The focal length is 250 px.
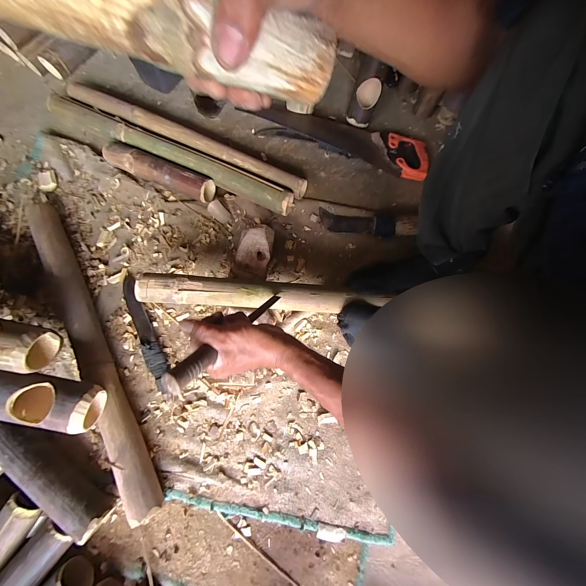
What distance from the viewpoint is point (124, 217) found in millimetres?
595

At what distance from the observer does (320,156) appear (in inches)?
26.87

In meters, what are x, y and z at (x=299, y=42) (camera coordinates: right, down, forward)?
(0.005, -0.176, 0.179)

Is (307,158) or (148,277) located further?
(307,158)

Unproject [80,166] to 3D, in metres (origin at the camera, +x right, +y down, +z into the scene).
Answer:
(-0.519, -0.311, 0.623)

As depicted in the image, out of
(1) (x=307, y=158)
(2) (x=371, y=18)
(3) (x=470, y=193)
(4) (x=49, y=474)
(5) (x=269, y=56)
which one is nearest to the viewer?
(5) (x=269, y=56)

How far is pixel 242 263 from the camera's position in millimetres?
544

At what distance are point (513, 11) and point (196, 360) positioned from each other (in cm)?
43.1

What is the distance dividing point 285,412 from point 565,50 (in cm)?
55.1

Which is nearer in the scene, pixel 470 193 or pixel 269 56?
pixel 269 56

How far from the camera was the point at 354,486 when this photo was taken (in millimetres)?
457

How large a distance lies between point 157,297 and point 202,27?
15.38 inches

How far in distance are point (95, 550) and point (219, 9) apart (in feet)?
2.35

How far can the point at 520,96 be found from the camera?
0.21m

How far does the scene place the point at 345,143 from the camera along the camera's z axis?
638mm

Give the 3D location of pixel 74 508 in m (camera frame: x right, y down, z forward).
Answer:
(-0.339, 0.334, 0.394)

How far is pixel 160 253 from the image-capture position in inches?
22.73

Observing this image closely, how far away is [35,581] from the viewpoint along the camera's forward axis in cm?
37.5

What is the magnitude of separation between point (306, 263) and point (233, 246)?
0.17 m

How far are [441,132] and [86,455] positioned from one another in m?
1.09

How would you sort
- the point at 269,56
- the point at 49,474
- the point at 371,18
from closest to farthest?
the point at 269,56, the point at 371,18, the point at 49,474

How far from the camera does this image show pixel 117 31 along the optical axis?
0.14m

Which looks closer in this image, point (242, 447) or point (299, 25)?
point (299, 25)
